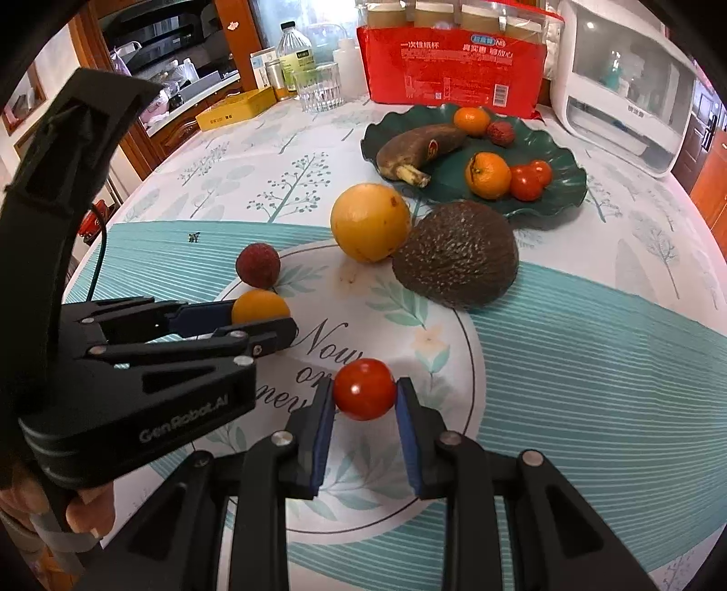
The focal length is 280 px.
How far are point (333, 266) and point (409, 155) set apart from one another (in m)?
0.104

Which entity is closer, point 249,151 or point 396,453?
point 396,453

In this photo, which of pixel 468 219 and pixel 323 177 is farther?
pixel 323 177

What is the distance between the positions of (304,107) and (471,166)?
0.376 metres

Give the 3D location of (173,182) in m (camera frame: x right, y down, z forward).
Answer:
(-0.318, -0.217, 0.345)

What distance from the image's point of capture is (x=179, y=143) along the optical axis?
1.014 m

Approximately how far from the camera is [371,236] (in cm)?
16.6

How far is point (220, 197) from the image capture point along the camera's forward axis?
11.02 inches

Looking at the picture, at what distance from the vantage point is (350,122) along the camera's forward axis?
0.336 m

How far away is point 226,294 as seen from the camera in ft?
0.658

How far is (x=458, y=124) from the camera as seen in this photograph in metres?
0.262

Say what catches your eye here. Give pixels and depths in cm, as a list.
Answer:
- cherry tomato [365, 394]: 10.6 cm

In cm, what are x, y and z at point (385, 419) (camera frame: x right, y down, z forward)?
(1.1, 5.7, 14.2)

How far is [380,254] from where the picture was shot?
0.581 ft

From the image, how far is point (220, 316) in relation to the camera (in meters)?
0.152

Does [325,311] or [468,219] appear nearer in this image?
[468,219]

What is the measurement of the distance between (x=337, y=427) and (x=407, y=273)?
0.093 meters

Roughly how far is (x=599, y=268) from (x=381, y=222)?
18.6 cm
